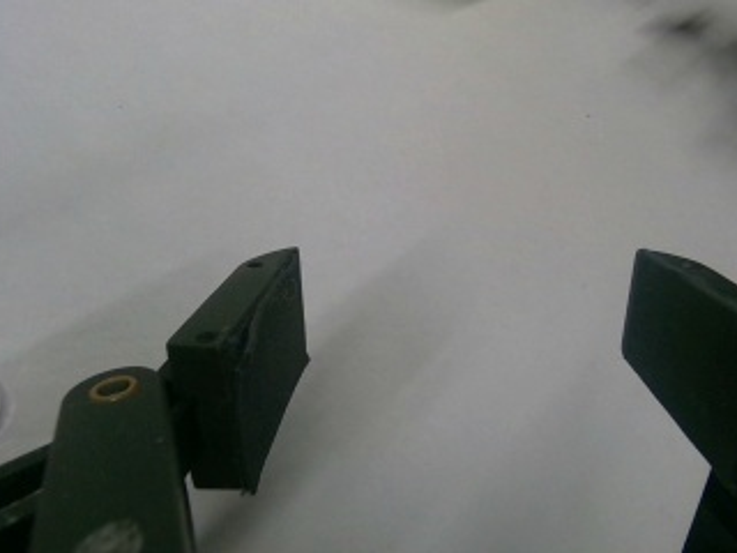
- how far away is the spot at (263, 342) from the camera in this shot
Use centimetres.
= 8.0
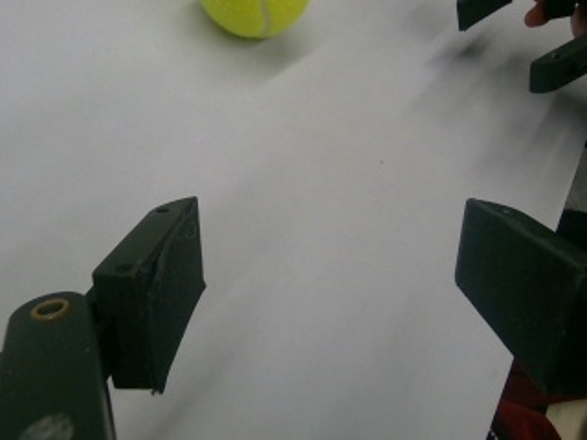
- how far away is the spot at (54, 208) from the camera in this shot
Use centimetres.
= 16.1
